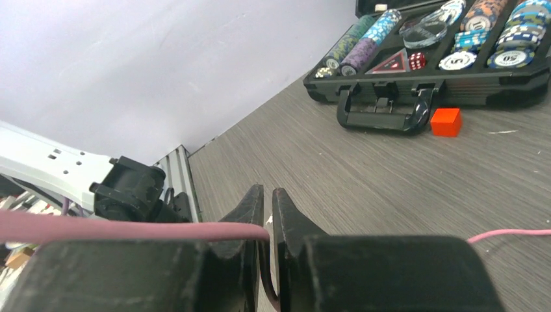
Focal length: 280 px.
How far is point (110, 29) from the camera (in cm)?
55.4
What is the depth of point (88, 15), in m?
0.531
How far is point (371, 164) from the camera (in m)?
0.369
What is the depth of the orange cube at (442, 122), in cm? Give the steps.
Actual span ≈ 3.5 cm
Edges: (430, 122), (461, 122)
Apparent span = 461 − 430 = 31 px
Distance = focal length × actual span / apparent span = 280 × 3.5 / 31 = 31.6 cm
